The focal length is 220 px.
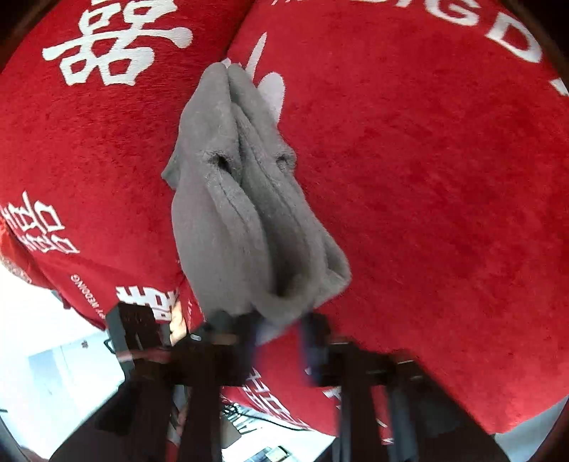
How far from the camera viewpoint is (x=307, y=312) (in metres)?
0.115

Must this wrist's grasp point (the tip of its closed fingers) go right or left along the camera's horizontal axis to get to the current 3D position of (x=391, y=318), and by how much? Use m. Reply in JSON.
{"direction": "right", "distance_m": 0.058}

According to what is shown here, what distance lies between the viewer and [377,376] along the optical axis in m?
0.070

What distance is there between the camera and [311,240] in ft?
0.390

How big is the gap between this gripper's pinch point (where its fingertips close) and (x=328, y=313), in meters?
0.034

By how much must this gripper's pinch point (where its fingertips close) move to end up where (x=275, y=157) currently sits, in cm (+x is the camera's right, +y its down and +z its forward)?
(-0.4, -9.1, 0.7)

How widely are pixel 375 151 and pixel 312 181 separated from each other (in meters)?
0.045

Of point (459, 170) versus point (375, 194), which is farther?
point (375, 194)

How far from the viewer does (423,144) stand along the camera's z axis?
7.2 centimetres

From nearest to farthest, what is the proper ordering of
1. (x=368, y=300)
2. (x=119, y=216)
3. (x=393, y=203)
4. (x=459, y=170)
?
(x=459, y=170)
(x=393, y=203)
(x=368, y=300)
(x=119, y=216)

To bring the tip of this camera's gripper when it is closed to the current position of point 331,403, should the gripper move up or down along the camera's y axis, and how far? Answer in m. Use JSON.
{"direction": "down", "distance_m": 0.123}

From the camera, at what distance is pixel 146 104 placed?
0.211m

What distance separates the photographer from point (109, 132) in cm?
21.4

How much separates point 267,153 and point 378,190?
0.077 m

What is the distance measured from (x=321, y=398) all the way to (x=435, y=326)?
0.514 feet

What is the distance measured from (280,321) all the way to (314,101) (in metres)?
0.132

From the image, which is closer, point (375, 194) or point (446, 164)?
point (446, 164)

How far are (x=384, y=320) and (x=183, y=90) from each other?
33.8cm

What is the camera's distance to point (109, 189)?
0.940ft

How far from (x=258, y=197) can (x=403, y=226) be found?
0.087 metres

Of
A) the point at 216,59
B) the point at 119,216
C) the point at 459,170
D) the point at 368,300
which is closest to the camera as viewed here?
the point at 459,170

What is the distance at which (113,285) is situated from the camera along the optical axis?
58.9 cm

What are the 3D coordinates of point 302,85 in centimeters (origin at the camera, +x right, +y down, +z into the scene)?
(1.5, -10.3, 11.6)

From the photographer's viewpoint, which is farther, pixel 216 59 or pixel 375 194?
pixel 216 59

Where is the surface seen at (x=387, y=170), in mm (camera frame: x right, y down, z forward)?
(50, -33, 90)

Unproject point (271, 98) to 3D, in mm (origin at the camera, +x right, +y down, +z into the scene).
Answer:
(-7, -110, 143)

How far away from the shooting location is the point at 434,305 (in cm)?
8.1
